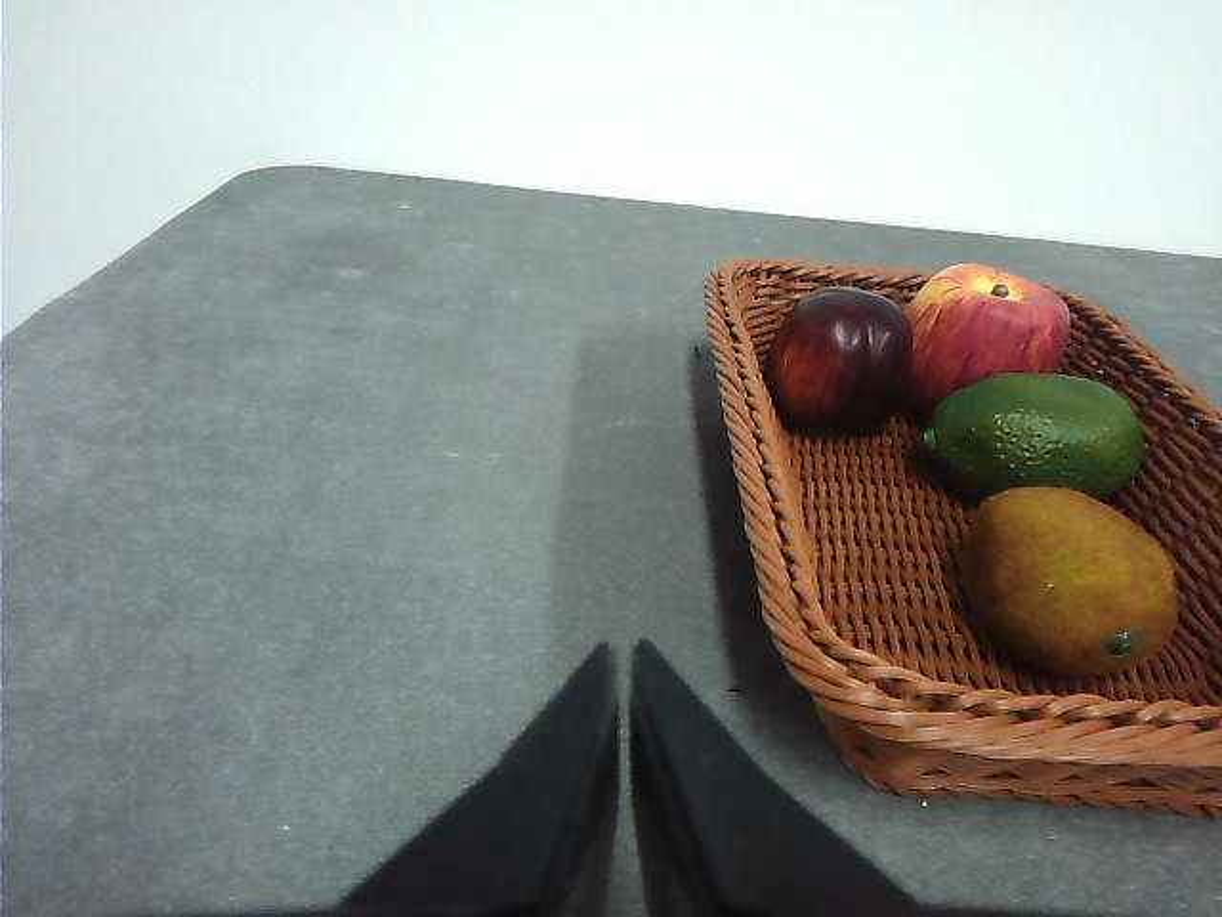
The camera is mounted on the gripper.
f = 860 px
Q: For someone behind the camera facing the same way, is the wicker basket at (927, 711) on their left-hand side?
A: No
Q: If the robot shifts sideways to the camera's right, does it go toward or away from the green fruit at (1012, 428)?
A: Toward
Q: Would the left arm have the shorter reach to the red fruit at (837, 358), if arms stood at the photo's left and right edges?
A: No
